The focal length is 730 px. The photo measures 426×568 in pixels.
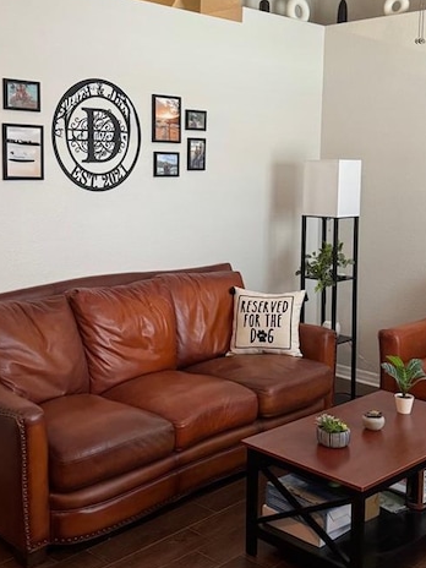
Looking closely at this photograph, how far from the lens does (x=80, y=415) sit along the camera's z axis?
10.4ft

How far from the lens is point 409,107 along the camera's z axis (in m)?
4.99

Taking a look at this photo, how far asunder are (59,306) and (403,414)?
1711 millimetres

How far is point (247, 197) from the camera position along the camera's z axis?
5.04m

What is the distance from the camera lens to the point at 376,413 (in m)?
3.24

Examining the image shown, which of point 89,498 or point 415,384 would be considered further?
point 415,384

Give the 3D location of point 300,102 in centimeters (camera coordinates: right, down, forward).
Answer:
(65, -135, 532)

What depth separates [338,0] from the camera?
215 inches

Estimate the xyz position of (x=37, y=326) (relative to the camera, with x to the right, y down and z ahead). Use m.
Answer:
(-0.84, 0.20, 3.48)

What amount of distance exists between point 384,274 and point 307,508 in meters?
2.72

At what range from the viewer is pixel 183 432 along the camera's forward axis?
3.32 m

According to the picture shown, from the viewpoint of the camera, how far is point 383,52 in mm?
5068

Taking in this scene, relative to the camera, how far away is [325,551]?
114 inches

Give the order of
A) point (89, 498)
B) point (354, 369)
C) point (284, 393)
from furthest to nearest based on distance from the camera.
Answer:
point (354, 369) → point (284, 393) → point (89, 498)

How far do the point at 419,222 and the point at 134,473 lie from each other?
2860mm

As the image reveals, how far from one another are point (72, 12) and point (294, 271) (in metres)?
2.58

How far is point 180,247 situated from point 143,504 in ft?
6.10

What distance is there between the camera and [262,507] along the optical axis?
3.15 m

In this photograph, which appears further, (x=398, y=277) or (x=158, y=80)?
(x=398, y=277)

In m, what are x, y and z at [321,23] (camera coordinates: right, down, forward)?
(0.85, -2.04, 5.58)

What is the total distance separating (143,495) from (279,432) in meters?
0.63

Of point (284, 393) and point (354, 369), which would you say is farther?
point (354, 369)

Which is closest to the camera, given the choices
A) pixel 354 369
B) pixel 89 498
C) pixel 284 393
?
pixel 89 498
